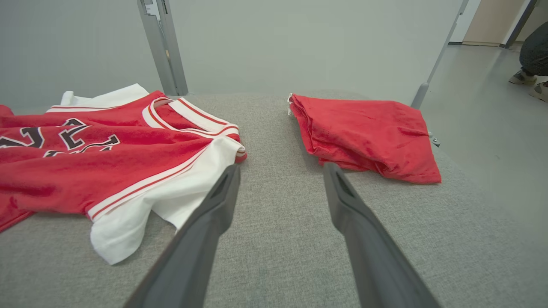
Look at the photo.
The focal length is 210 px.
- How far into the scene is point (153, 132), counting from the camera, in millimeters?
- Approximately 250mm.
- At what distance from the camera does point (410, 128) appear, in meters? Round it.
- Approximately 0.25m.
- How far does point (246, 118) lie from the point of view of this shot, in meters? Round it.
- Approximately 0.33m.
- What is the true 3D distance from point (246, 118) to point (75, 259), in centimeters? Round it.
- Approximately 24cm.
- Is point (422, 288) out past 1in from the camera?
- Yep.
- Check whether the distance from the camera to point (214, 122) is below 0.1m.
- Nope.
